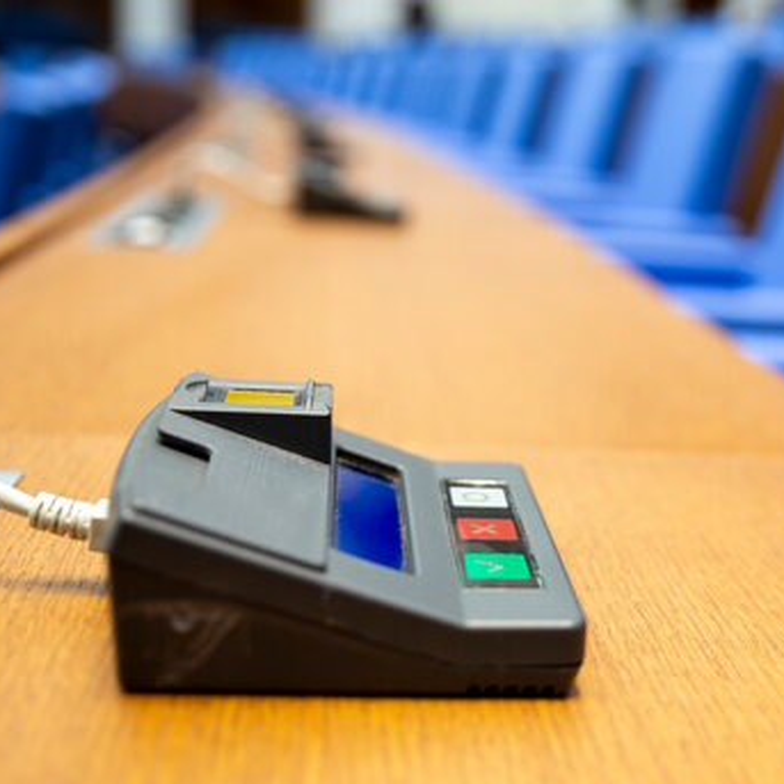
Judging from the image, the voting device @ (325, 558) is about 161 mm long.
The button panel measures 26 mm across.
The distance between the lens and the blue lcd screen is 628 mm.
